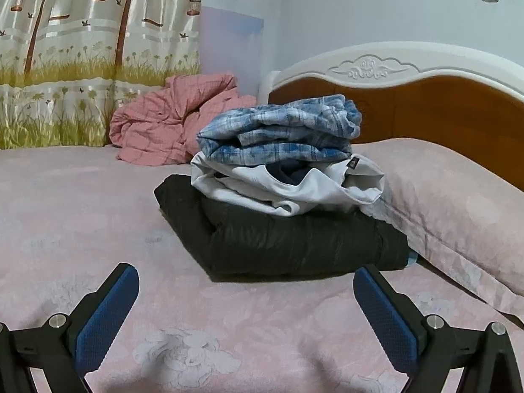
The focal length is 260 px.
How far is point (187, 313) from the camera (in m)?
0.220
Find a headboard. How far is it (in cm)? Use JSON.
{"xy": [433, 102], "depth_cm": 60.3}
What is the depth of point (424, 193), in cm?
32.5
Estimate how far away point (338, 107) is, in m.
0.322
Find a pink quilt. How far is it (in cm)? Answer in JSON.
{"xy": [156, 129], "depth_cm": 92.9}
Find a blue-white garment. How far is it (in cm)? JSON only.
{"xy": [314, 129], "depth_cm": 28.2}
